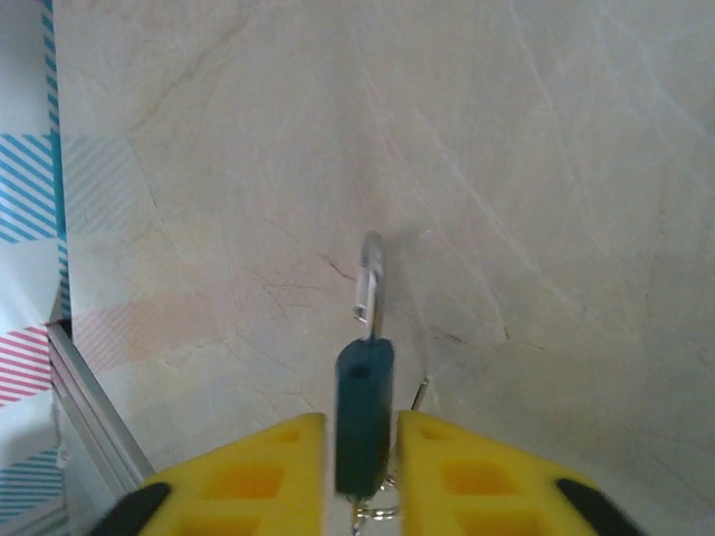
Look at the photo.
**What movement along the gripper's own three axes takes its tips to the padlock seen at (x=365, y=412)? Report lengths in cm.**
Right by 0.1 centimetres, up by 0.7 centimetres, back by 0.0 centimetres.

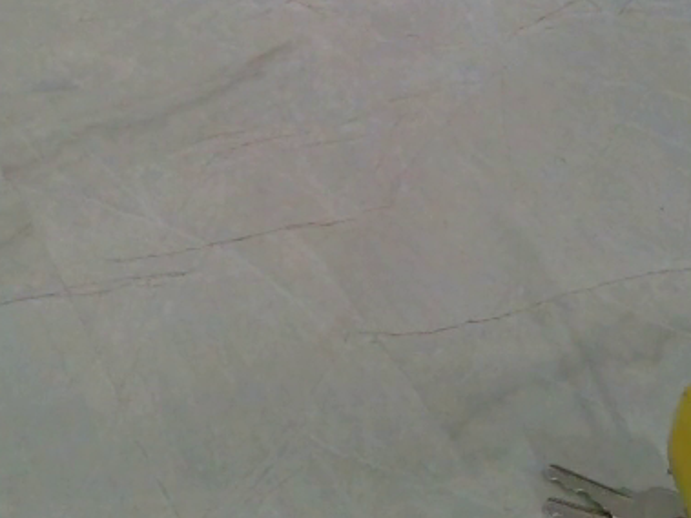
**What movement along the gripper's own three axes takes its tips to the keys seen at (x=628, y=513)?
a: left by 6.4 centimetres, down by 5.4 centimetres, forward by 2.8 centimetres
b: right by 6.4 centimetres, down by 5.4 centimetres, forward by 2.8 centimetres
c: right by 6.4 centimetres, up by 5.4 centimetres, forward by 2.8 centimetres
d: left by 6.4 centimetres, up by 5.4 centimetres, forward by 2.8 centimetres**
b

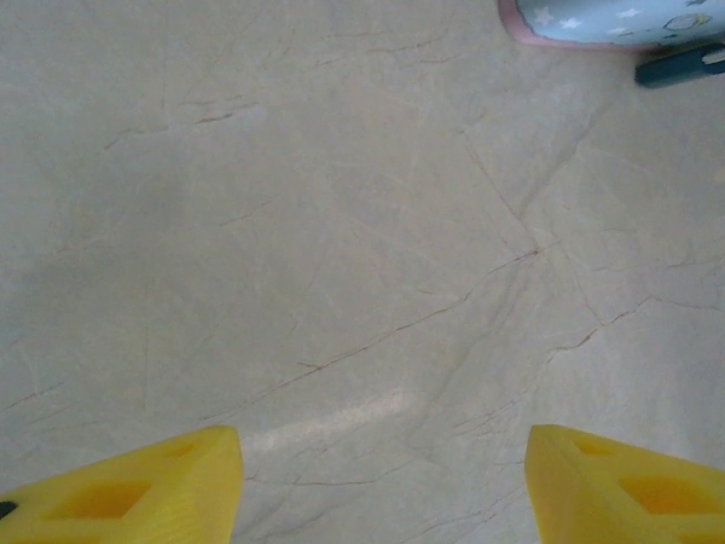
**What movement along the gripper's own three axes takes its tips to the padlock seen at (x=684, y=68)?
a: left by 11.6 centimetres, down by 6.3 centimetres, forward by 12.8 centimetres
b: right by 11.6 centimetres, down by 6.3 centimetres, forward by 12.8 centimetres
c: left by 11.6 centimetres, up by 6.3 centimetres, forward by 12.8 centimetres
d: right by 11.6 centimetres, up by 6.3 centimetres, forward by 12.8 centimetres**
d

